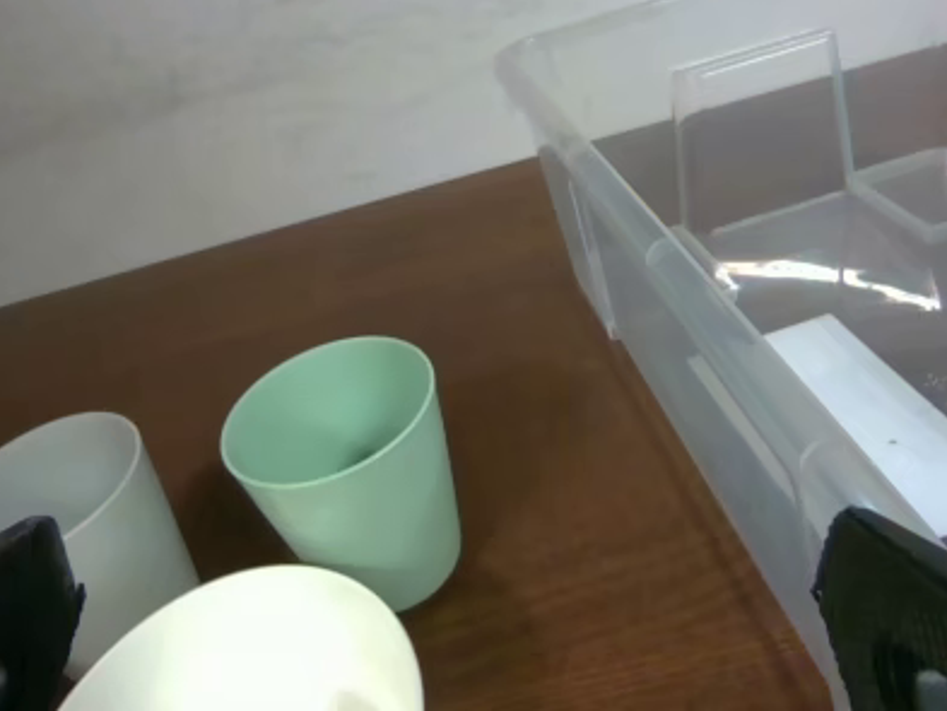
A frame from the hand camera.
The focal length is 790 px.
**which direction does the green cup seen at 333,430 need to be dragged to reach the white cup seen at 71,471, right or left?**
left

**Seen in the photo, is the white cup seen at 71,471 positioned left or right of the white bowl seen at 278,639?**
left

**Which vertical direction in the image is the white bowl seen at 278,639 from the green cup seen at 333,430? Answer up or down.**
down

